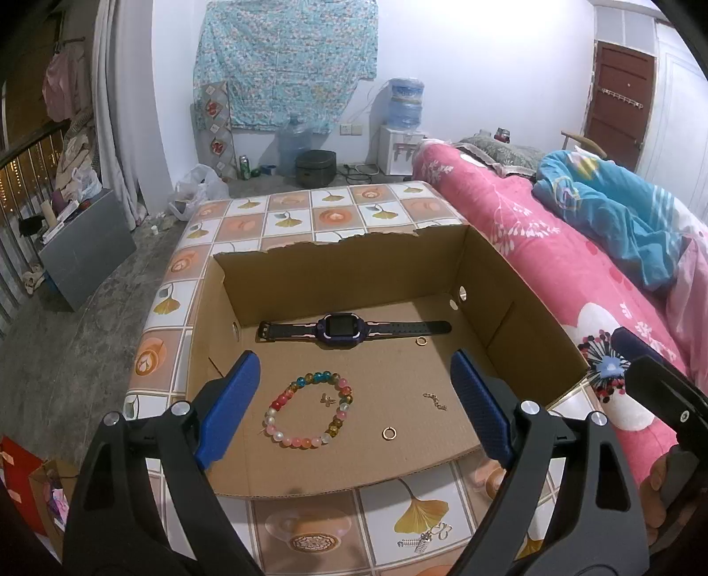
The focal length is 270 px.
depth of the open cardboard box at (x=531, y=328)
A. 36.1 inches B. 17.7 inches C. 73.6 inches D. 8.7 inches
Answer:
D
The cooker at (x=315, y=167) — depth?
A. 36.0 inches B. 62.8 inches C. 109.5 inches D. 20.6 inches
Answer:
B
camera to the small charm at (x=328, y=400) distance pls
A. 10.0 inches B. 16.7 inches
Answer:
A
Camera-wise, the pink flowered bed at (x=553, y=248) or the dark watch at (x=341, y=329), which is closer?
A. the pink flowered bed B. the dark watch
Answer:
B
